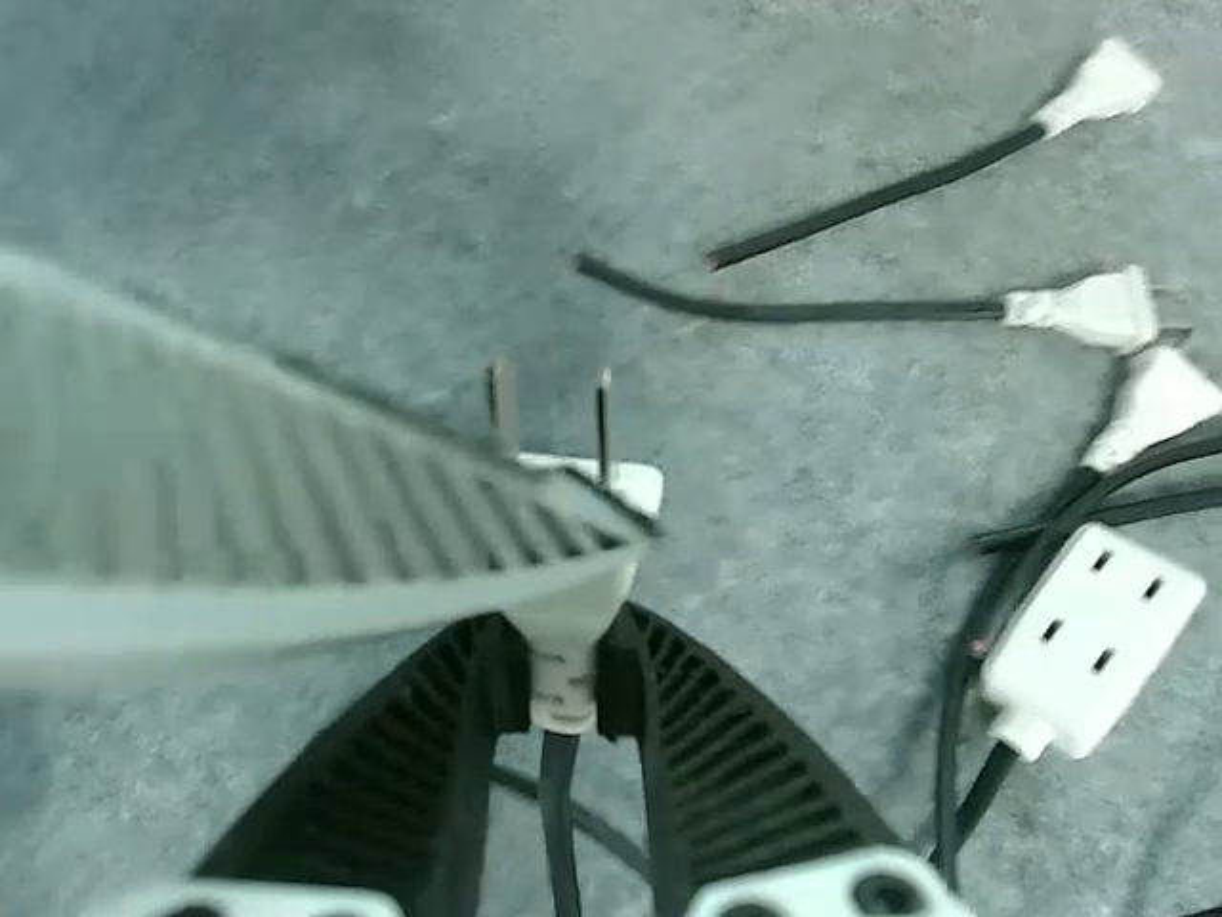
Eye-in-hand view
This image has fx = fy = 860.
Okay, and how long is the outlet socket near column 1089, row 639, in centimetres? Just the number. -> 5.7
How far does the grey worktop near column 289, row 153 lie from the point of view of this shot, in centimetres? Just the number. -> 24.4
What is the depth value of the outlet socket near column 1089, row 639, in centimetres? Just the number. -> 19.9
If I'm looking through this camera, how far away is the two-prong plug near column 568, row 684, in centimetres? Just the number. -> 12.0
Find the distance between the two-prong plug near column 568, row 684 and the grey worktop near column 289, row 153. Answer in centimetres. Just the number. -> 19.2
